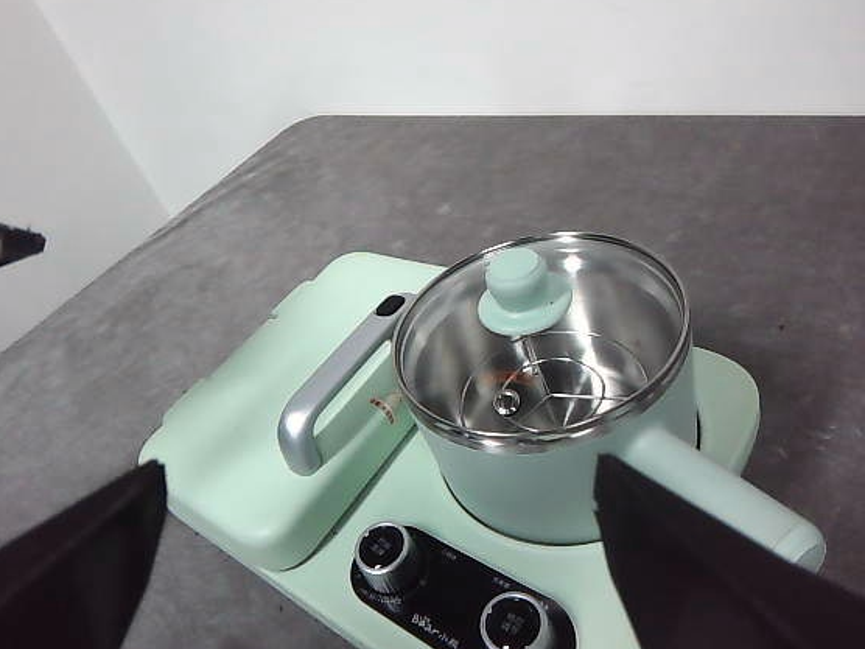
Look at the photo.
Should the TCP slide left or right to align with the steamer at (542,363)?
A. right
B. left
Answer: A
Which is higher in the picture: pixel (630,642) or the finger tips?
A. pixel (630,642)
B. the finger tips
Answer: B
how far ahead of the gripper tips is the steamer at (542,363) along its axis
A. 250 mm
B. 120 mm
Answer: A
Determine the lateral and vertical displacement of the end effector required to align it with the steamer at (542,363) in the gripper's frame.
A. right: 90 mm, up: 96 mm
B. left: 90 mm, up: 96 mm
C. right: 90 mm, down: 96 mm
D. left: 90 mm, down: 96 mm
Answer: C
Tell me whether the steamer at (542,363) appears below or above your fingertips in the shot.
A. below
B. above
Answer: B
